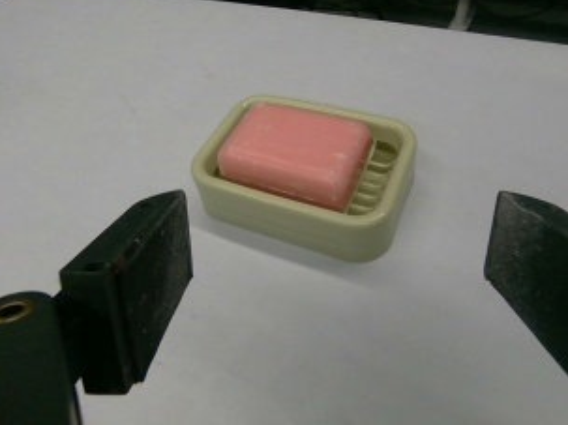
1. Give an estimate of the overall length of the pink soap bar. [cm] Format: JSON
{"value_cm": 7.8}
